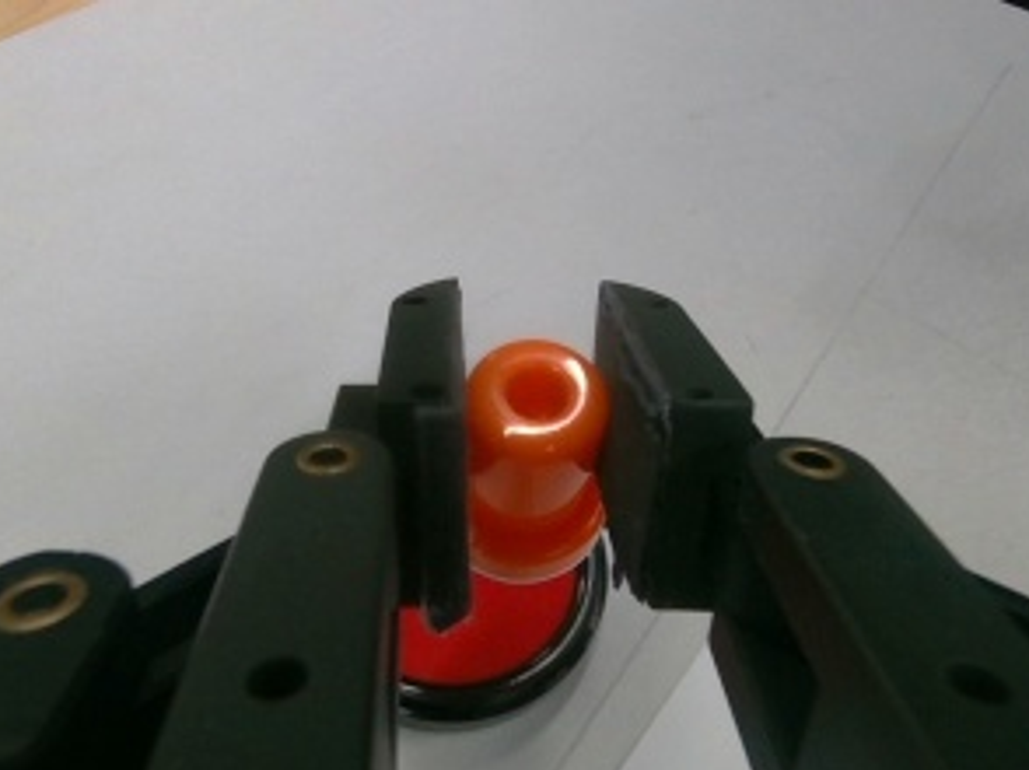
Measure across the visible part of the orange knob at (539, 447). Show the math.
Real size ≈ 3.3 cm
Endpoints: (539, 341), (539, 579)
Size in pixels = 579 − 341 = 238 px
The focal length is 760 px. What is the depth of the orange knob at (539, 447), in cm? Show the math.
Depth = focal length × real size / size in pixels = 760 × 3.3 / 238 = 10.5 cm
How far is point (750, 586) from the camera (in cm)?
7.6
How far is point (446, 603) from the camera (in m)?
0.083
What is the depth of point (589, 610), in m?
0.160
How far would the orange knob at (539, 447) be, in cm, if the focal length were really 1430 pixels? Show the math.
Depth = focal length × real size / size in pixels = 1430 × 3.3 / 238 = 19.8 cm
